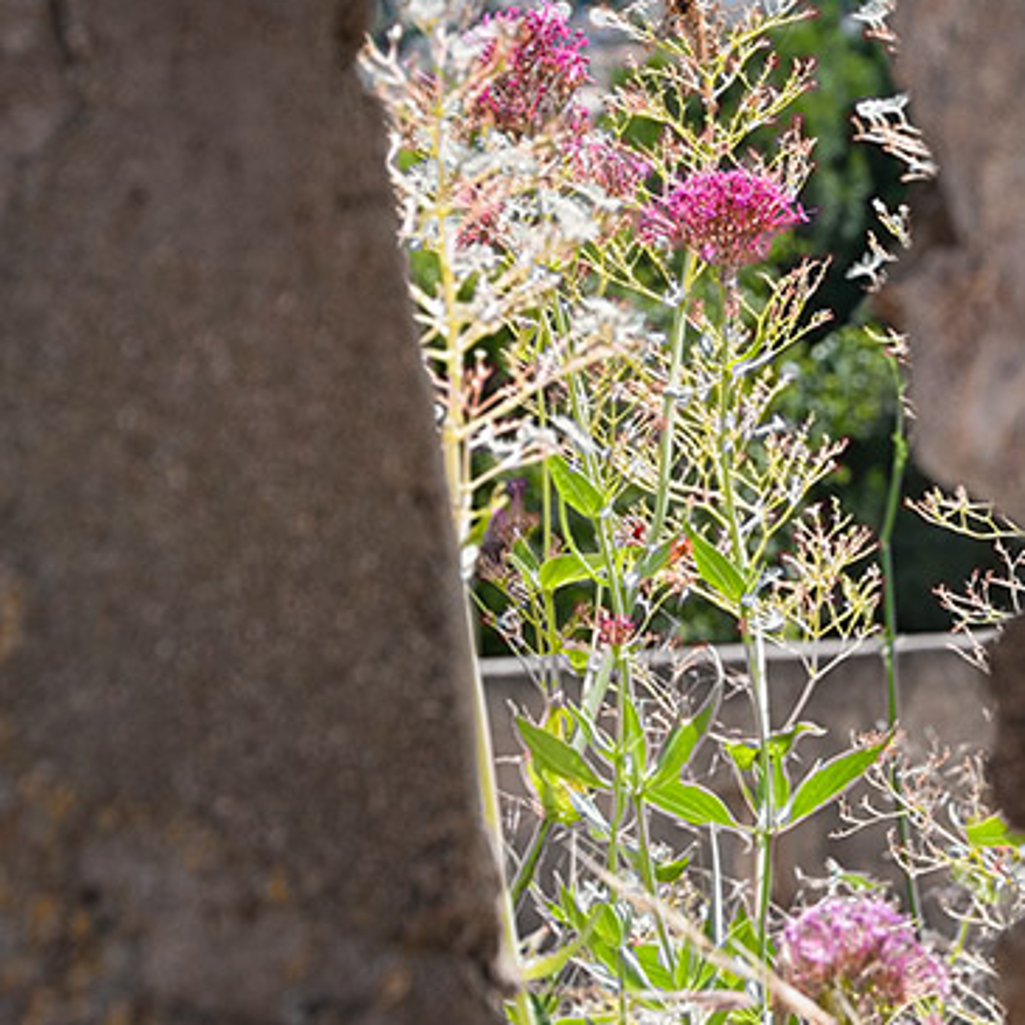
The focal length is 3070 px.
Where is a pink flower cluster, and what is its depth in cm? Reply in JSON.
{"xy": [860, 956], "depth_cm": 104.0}
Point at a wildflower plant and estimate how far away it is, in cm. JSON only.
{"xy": [638, 725], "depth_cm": 121.5}
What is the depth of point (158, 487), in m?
0.882
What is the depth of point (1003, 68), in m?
0.879
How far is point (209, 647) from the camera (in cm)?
88.7
